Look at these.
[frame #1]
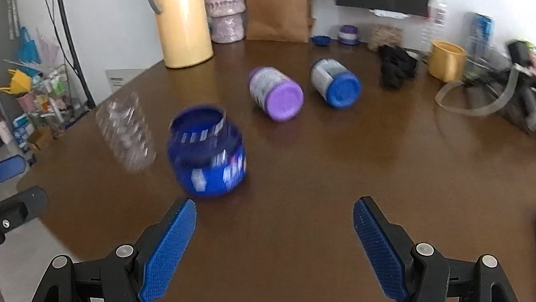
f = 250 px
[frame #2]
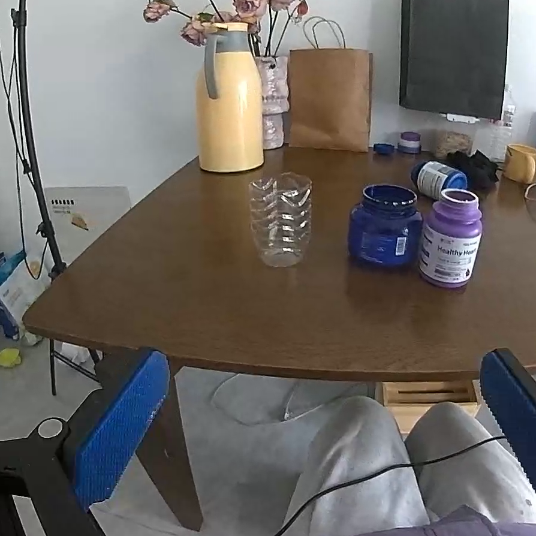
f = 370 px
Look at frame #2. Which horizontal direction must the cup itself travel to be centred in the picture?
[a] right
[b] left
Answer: [b]
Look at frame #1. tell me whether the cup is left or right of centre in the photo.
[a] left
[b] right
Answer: [a]
